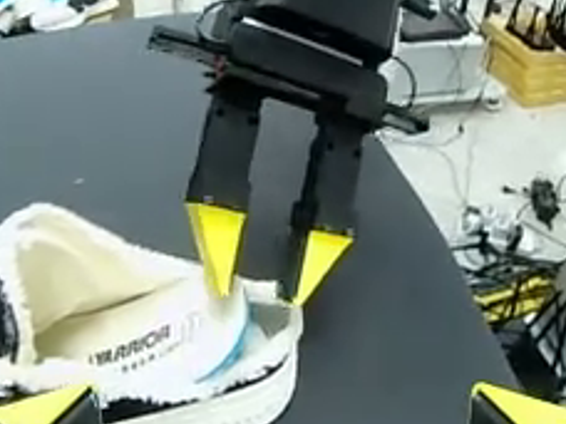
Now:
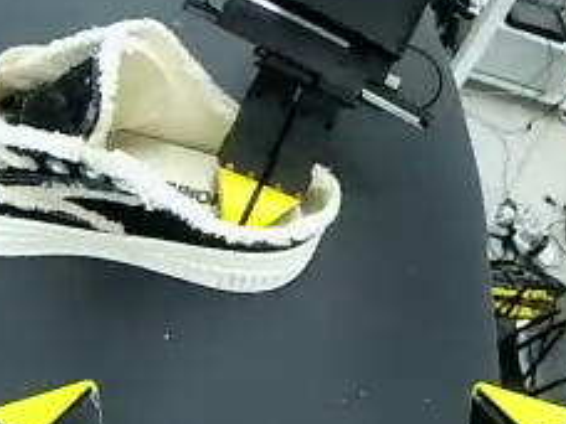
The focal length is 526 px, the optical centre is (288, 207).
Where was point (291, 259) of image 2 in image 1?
[275, 385]
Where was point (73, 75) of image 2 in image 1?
out of view
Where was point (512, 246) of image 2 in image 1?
[490, 249]
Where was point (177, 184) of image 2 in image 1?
[129, 358]
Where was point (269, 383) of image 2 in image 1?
out of view
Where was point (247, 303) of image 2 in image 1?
out of view
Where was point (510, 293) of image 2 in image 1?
[506, 294]
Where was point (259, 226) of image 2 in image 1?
[228, 368]
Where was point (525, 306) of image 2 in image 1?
[526, 299]
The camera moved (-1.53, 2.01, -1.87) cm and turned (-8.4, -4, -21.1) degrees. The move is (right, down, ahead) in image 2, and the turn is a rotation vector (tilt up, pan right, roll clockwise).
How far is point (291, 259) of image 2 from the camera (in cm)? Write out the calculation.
Same point in image 1: (275, 385)
Lens distortion: too large to triangulate
Estimated depth ≈ 28.0 cm
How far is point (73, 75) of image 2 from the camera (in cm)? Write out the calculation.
Same point in image 1: out of view, so can't triangulate
Estimated depth ≈ 21.3 cm
